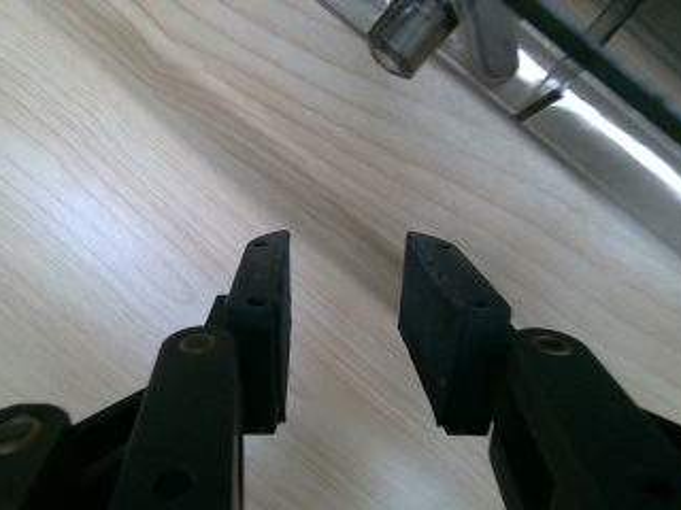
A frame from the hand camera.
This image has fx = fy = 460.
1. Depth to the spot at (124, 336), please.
15.6 centimeters
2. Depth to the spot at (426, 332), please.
9.0 centimeters
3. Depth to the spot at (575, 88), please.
15.5 centimeters
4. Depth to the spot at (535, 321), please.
15.8 centimeters
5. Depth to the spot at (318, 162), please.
15.5 centimeters
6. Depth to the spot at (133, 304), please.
15.5 centimeters
